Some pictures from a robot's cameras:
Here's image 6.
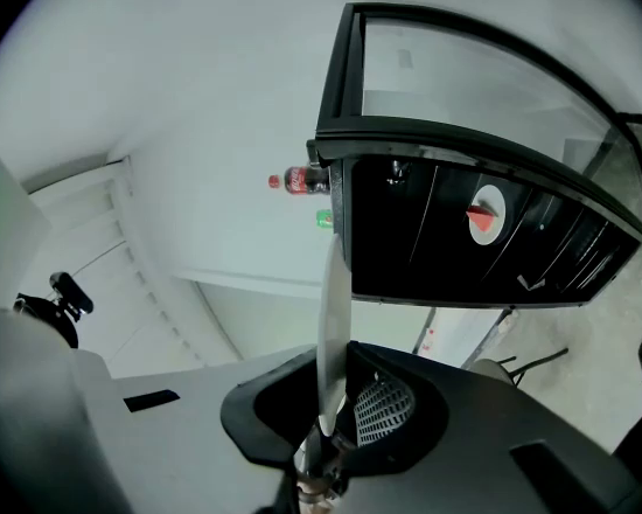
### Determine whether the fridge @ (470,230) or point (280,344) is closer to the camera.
fridge @ (470,230)

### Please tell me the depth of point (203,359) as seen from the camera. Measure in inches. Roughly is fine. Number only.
76

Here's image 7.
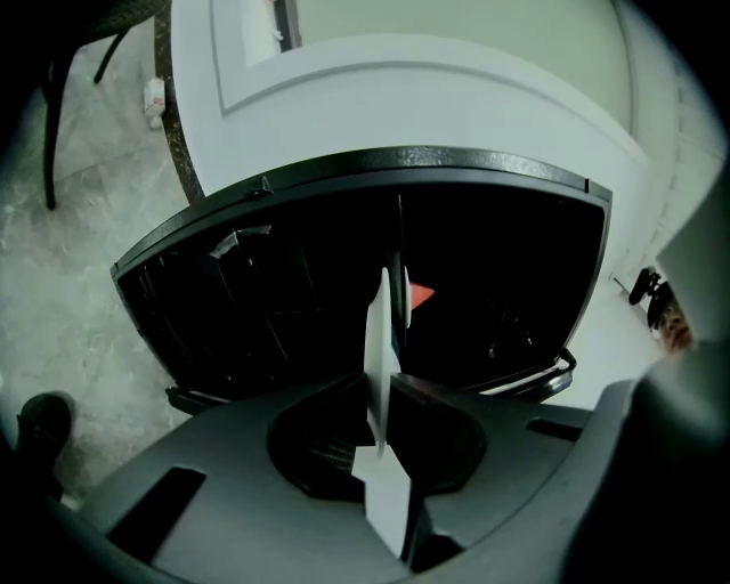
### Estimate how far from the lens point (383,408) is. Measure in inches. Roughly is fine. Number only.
3

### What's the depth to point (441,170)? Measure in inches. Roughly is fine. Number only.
5

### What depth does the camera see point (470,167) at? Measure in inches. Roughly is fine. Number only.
5

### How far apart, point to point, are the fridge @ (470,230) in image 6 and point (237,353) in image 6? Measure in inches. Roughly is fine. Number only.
110

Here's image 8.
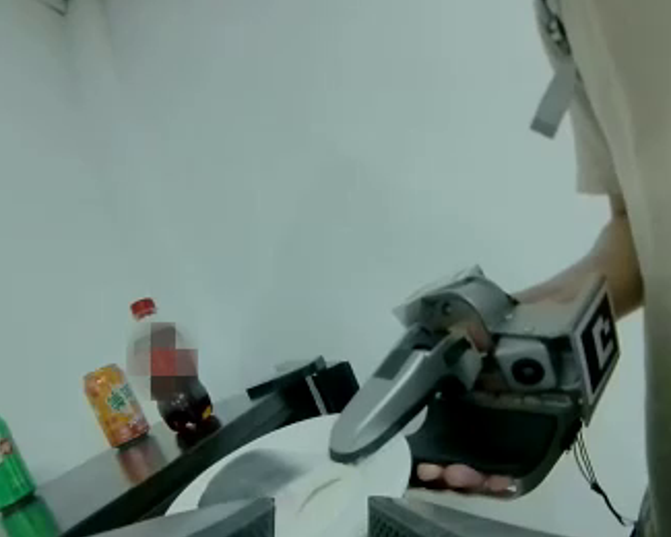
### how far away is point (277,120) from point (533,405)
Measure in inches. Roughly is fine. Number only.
33

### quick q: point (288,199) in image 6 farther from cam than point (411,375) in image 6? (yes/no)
yes

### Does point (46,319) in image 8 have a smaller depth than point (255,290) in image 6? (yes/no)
yes

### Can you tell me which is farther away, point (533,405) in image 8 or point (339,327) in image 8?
point (339,327) in image 8

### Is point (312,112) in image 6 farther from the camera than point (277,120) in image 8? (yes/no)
no

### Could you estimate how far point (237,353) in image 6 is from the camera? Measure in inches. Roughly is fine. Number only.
86

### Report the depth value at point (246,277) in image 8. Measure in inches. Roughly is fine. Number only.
30

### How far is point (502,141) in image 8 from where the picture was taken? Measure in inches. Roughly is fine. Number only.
29

